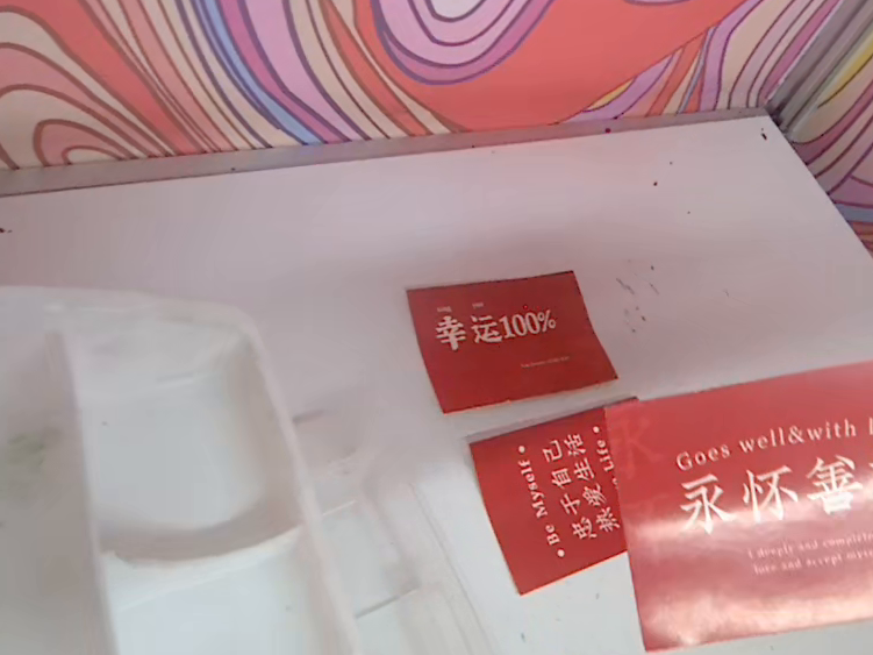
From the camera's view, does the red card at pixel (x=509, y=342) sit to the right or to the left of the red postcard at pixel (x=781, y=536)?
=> Left.
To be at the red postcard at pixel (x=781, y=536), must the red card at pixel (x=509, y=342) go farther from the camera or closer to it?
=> Closer.
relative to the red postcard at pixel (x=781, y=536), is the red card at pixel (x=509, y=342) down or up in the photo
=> Up.
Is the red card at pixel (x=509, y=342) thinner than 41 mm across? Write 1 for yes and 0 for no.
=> 0
